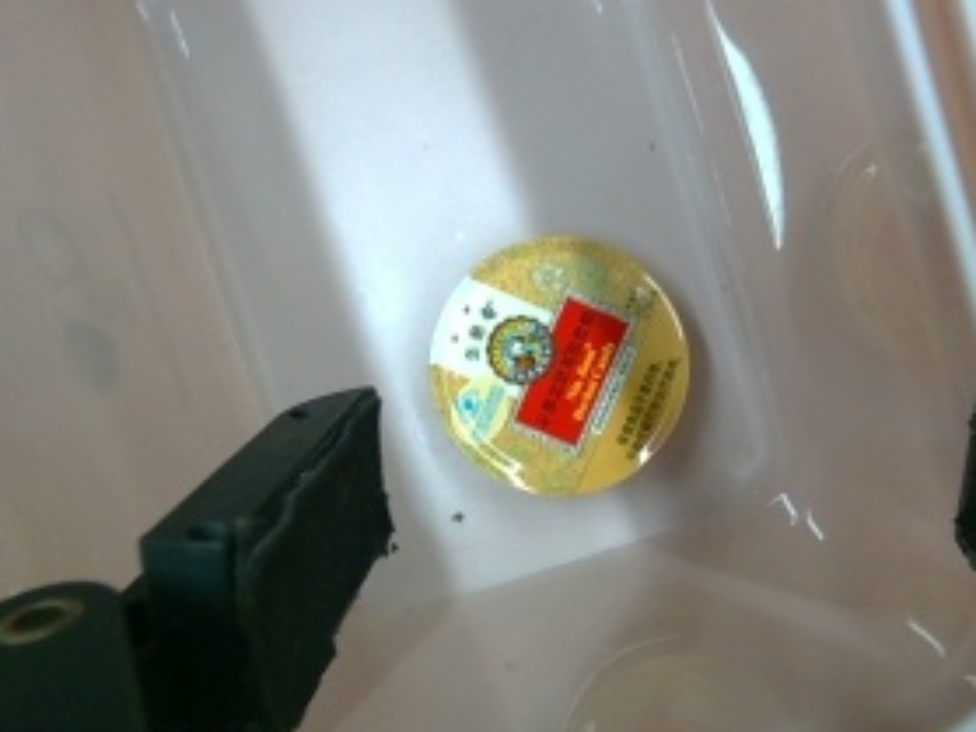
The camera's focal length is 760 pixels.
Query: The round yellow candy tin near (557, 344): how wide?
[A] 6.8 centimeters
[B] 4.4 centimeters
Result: [A]
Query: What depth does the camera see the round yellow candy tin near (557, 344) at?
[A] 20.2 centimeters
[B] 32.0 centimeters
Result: [A]
